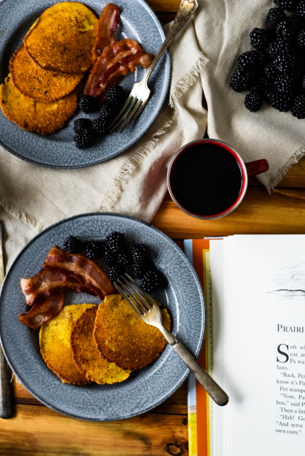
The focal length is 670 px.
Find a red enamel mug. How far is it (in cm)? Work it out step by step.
Pixel: (209, 178)
Edge pixels: (167, 186), (268, 166)
Span in pixels = √((268 − 167)² + (186 − 166)²) = 103 px
True span ≈ 11.4 cm
Depth = focal length × true span / span in pixels = 670 × 11.4 / 103 = 74.2 cm
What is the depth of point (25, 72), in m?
0.772
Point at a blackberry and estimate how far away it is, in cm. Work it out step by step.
Pixel: (281, 46)
Edge pixels: (269, 49), (294, 43)
Span in pixels = √((294 − 269)² + (49 − 43)²) = 26 px
True span ≈ 2.9 cm
Depth = focal length × true span / span in pixels = 670 × 2.9 / 26 = 74.7 cm
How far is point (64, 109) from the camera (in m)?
0.773
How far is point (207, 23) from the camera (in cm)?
77.0
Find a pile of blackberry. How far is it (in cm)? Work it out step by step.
Pixel: (120, 259)
Edge pixels: (68, 236), (165, 279)
Span in pixels = √((165 − 68)² + (279 − 236)²) = 106 px
True span ≈ 11.9 cm
Depth = focal length × true span / span in pixels = 670 × 11.9 / 106 = 75.2 cm
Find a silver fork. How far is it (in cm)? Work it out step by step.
Pixel: (156, 321)
Edge pixels: (121, 277), (225, 405)
Span in pixels = √((225 − 121)² + (405 − 277)²) = 165 px
True span ≈ 18.3 cm
Depth = focal length × true span / span in pixels = 670 × 18.3 / 165 = 74.3 cm
